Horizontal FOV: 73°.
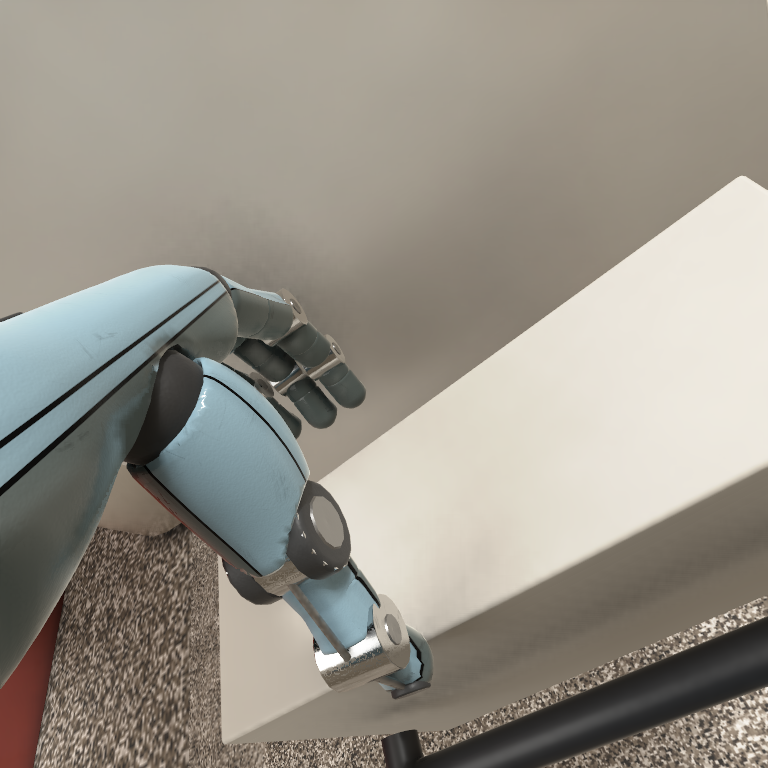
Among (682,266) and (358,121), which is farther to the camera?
(358,121)

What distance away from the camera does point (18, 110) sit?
180mm

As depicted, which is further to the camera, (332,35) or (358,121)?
(358,121)

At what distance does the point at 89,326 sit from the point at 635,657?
0.51m

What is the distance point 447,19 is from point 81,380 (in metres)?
0.19

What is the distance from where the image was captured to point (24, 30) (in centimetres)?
16.5

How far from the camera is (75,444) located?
0.07 meters

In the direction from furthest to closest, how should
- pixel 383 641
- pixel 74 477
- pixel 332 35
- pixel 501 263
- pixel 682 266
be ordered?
1. pixel 501 263
2. pixel 332 35
3. pixel 682 266
4. pixel 383 641
5. pixel 74 477

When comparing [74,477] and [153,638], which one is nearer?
[74,477]

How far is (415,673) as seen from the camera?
0.458 feet

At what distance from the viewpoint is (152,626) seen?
92.9cm

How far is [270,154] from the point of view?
0.690ft

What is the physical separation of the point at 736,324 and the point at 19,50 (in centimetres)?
23.6

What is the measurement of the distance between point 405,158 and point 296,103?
0.05 m

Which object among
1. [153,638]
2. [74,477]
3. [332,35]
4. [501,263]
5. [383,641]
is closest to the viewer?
[74,477]

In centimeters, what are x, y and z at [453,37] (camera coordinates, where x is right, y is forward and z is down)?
(2.6, 19.5, -13.1)

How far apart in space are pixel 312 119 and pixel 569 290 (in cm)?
17.9

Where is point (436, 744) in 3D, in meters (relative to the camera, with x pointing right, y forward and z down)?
(0.053, 0.518, 0.362)

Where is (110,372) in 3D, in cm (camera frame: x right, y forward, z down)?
(-4.5, 8.4, -0.2)

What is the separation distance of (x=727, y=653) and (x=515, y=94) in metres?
0.22

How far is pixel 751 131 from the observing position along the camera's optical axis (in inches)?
10.10

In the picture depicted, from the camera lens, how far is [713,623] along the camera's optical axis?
418 mm

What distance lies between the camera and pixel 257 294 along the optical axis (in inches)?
7.16
